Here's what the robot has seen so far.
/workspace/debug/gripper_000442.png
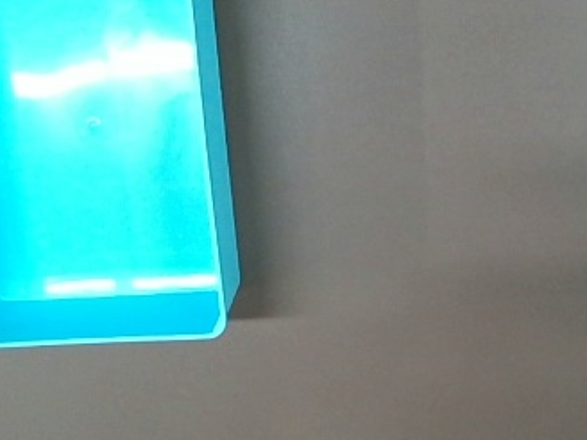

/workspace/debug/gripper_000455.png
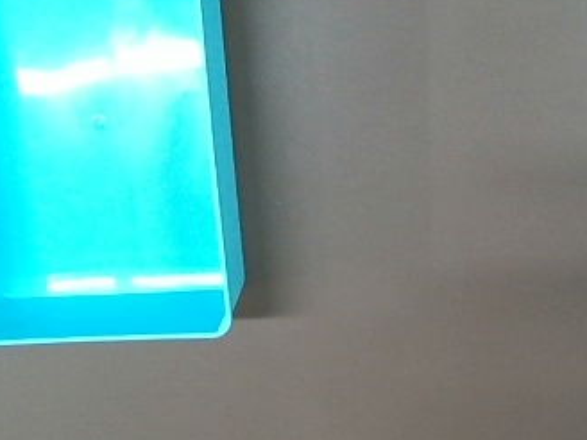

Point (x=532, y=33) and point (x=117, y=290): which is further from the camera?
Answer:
point (x=117, y=290)
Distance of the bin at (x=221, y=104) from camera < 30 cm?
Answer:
no
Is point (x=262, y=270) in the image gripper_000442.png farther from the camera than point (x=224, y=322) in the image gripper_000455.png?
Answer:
yes
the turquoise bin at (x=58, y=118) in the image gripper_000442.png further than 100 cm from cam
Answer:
no
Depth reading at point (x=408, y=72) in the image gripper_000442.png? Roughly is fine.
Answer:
57 cm
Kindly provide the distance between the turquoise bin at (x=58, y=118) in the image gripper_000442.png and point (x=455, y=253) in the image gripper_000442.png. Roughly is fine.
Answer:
36 cm
